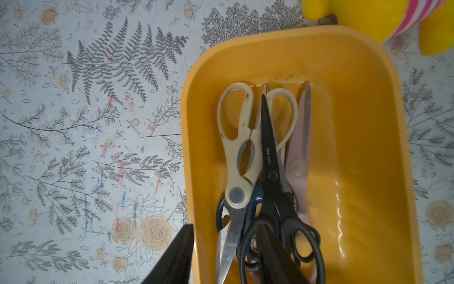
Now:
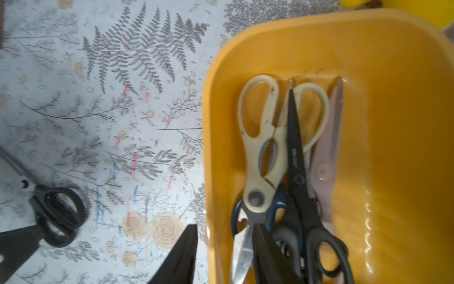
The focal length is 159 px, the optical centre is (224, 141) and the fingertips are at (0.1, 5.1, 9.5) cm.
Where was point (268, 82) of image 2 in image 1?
[244, 88]
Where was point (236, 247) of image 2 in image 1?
[220, 243]
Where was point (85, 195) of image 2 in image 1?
[73, 204]
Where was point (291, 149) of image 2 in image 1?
[266, 148]
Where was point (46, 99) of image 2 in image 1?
[30, 112]
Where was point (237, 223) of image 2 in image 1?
[221, 220]
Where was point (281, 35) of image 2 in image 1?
[252, 47]
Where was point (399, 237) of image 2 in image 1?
[365, 222]
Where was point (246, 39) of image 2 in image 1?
[219, 52]
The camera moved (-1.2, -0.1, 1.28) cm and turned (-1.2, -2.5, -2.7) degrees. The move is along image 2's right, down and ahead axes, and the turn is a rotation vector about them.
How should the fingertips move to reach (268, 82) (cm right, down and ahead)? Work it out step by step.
Match in image 1: (244, 88)
Lens distortion: small
Corrected for the turn = (244, 88) rotated by (1.2, 2.5, 2.7) degrees = (254, 85)
Shift in x = 254 − 268 = -14 px
Pixels from centre = 254 − 224 = 30 px
Depth = (focal length × move right − pixels from centre × move ahead) / shift = (159 × (-1.2) − 30 × 1.28) / (-14) = (-190.8 − 38.4) / (-14) = -229.2 / (-14) = 16.4 cm
Right of the camera ≈ 4.6 cm
Down from the camera ≈ -5.7 cm
Offset = (right, down, depth) − fingertips = (4.6, -5.7, 16.4) − (0.1, 5.1, 9.5) = (4.5, -10.8, 6.9) cm
Is that point where the fingertips would close? no
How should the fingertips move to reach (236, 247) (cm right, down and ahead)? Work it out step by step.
Match in image 1: (220, 243)
Lens distortion: small
Corrected for the turn = (220, 243) rotated by (1.2, 2.5, 2.7) degrees = (222, 238)
Shift in x = 222 − 236 = -14 px
Pixels from centre = 222 − 224 = -2 px
Depth = (focal length × move right − pixels from centre × move ahead) / shift = (159 × (-1.2) − (-2) × 1.28) / (-14) = (-190.8 − (-2.56)) / (-14) = -188.24 / (-14) = 13.4 cm
Right of the camera ≈ 1.0 cm
Down from the camera ≈ 8.3 cm
Offset = (right, down, depth) − fingertips = (1.0, 8.3, 13.4) − (0.1, 5.1, 9.5) = (0.9, 3.2, 3.9) cm
Is that point where the fingertips would close? no
